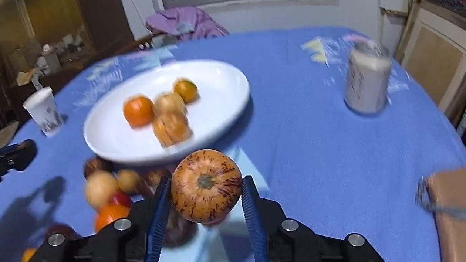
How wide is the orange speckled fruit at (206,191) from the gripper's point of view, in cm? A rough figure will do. My estimate is 4 cm.
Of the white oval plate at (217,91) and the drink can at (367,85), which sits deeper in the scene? Probably the white oval plate.
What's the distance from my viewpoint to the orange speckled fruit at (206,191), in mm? Around 107 mm.
